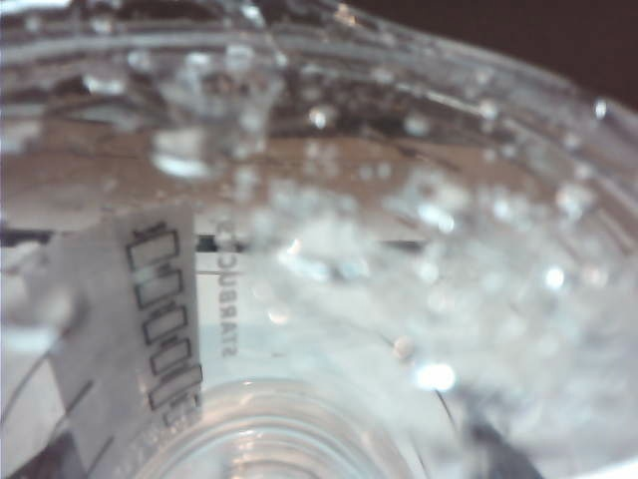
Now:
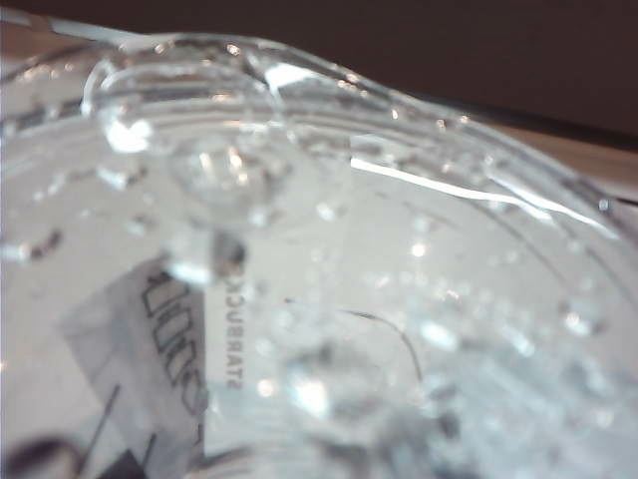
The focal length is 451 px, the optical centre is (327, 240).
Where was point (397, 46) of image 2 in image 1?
out of view
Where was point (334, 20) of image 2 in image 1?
out of view
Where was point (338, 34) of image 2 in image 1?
out of view
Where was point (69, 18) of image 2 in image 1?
out of view
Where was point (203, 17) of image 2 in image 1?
out of view
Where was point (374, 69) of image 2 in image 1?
out of view
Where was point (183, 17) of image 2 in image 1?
out of view
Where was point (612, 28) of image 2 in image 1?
out of view
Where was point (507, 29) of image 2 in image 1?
out of view
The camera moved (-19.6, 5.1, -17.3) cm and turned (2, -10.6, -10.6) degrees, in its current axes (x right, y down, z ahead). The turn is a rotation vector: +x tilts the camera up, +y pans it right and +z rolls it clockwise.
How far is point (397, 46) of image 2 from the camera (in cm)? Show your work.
Match in image 1: out of view, so can't triangulate
Depth ≈ 47.7 cm
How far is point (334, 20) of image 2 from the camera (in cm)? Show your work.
Match in image 1: out of view, so can't triangulate
Depth ≈ 47.2 cm
